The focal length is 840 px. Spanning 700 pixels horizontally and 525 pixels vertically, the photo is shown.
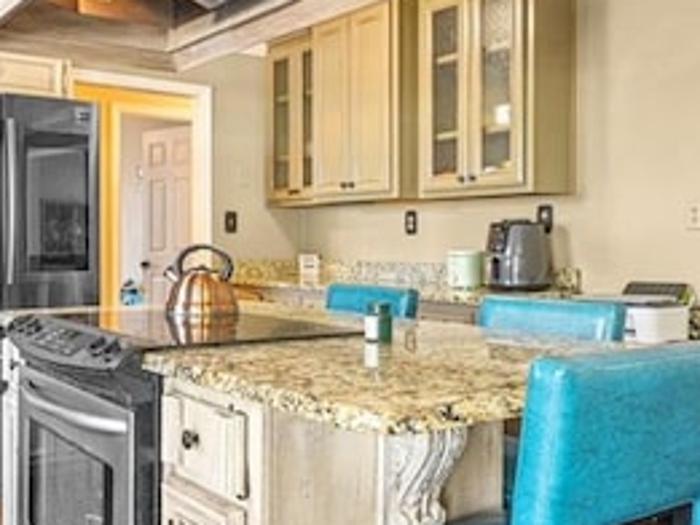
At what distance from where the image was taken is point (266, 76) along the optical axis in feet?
16.9

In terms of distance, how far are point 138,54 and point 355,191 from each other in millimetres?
2153

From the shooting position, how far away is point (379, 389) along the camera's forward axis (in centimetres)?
126

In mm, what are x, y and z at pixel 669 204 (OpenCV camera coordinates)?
(1305, -239, 3571)

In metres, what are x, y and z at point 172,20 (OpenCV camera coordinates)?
(-0.50, -0.68, 2.32)

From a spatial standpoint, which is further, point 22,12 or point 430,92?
point 430,92

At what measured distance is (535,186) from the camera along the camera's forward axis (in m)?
3.73

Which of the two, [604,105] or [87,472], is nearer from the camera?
[87,472]

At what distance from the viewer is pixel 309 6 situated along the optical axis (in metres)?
1.97

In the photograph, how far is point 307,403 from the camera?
119 centimetres

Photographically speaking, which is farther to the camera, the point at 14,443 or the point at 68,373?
the point at 14,443

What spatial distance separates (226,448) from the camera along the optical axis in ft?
4.76

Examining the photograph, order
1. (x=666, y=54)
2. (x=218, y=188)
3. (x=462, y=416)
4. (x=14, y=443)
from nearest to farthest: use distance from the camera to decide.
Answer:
(x=462, y=416), (x=14, y=443), (x=666, y=54), (x=218, y=188)

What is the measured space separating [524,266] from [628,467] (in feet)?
8.47

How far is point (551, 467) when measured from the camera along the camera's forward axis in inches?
43.8

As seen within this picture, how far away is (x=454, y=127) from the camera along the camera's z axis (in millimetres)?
4032

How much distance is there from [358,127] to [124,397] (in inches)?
118

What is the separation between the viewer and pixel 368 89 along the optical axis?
14.4 ft

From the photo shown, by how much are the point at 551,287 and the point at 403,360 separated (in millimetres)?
2388

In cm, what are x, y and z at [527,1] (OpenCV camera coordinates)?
(76, -114, 372)

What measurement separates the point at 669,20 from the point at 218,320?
8.06 ft

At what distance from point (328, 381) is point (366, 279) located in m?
3.51

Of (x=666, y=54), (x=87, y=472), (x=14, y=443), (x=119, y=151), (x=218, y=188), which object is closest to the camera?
(x=87, y=472)
